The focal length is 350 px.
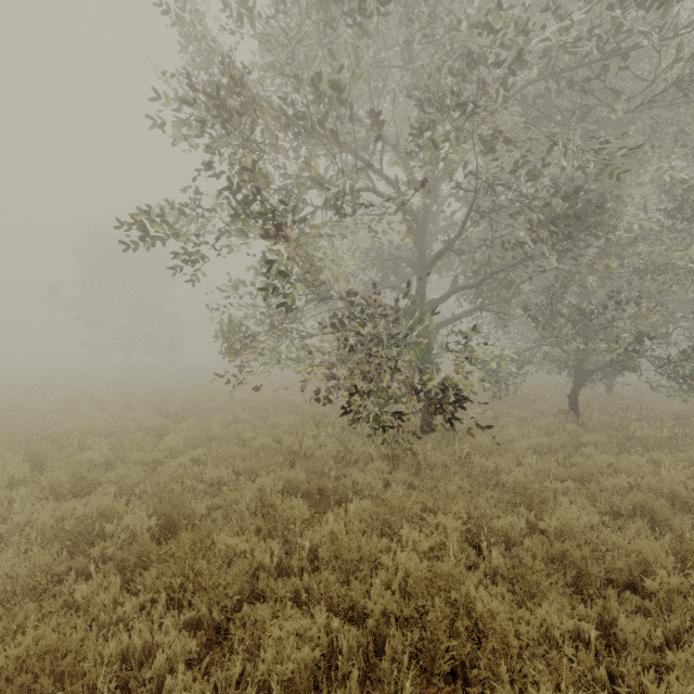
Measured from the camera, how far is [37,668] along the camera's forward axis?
246 cm

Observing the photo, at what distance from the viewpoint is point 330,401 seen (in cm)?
741

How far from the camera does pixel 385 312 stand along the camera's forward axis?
672 centimetres

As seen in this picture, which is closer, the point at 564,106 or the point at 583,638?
the point at 583,638

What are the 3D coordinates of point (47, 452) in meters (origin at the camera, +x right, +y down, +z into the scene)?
(-6.21, 2.19, 7.19)

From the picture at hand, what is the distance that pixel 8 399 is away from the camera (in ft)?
49.0

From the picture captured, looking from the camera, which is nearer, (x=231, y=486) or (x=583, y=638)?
(x=583, y=638)

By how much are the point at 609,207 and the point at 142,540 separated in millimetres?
10527

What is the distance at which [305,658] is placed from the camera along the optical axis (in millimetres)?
3090

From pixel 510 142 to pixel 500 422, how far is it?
856cm

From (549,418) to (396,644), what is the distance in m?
11.2

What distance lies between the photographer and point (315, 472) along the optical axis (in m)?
7.09

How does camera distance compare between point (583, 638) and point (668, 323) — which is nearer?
point (583, 638)

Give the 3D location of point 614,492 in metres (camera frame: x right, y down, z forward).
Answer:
(4.63, 2.53, 6.02)

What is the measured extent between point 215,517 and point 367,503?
2.37 meters

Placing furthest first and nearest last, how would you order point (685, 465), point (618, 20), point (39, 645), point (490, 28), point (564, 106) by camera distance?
point (564, 106) → point (685, 465) → point (618, 20) → point (490, 28) → point (39, 645)

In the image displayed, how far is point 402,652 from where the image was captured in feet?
10.4

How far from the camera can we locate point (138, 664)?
2994 mm

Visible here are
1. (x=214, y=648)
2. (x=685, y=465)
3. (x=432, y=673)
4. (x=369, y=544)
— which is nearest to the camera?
(x=432, y=673)

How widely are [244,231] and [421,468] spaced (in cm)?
615

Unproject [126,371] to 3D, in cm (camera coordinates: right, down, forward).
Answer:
(-1842, 204, 2897)

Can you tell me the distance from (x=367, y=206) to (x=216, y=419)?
28.0 feet

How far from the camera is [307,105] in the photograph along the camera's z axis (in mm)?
5340
